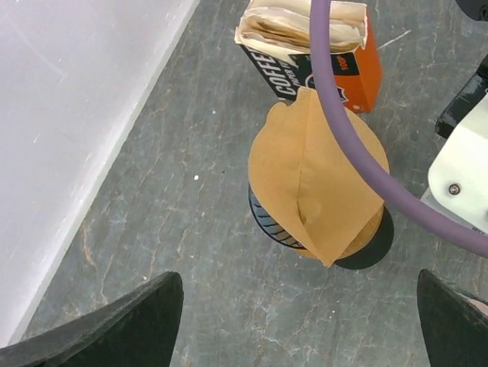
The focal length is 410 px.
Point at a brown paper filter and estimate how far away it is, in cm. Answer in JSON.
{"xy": [314, 194], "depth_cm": 33.4}
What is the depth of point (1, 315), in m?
0.61
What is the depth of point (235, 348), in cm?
51.2
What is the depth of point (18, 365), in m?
0.07
